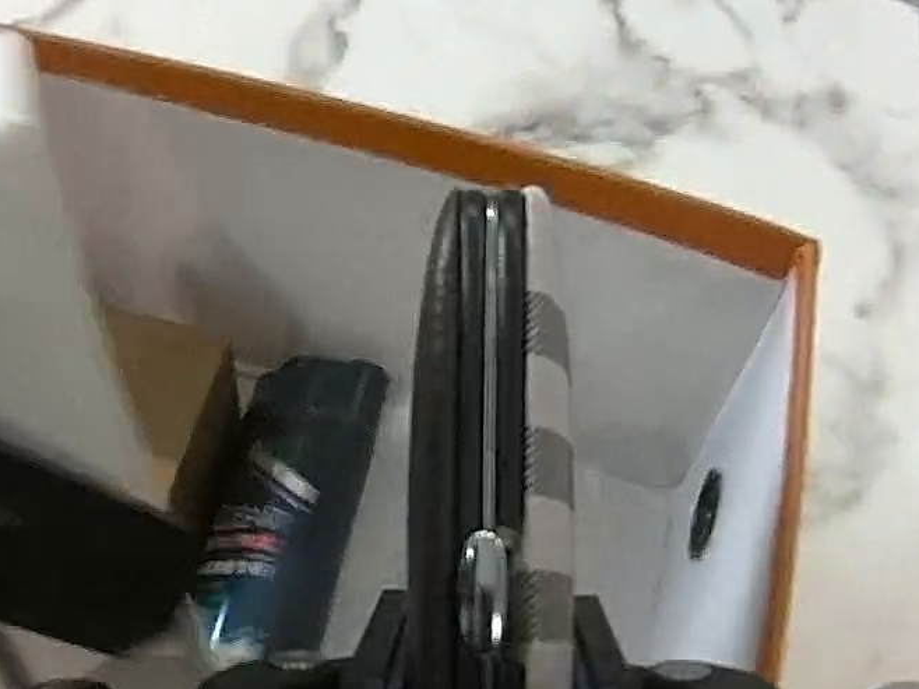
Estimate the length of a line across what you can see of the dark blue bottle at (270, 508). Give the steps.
Actual size ~ 3.5 cm
Endpoints: (218, 494), (350, 530)
Size in pixels = sqrt((350 - 218)**2 + (530 - 494)**2) = 137 px
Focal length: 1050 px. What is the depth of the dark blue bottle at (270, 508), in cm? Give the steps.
Depth = focal length * actual size / size in pixels = 1050 * 3.5 / 137 = 26.8 cm
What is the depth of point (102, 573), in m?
0.105
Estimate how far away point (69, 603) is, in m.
0.101
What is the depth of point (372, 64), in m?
0.409
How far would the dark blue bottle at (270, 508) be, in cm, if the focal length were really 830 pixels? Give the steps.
Depth = focal length * actual size / size in pixels = 830 * 3.5 / 137 = 21.2 cm
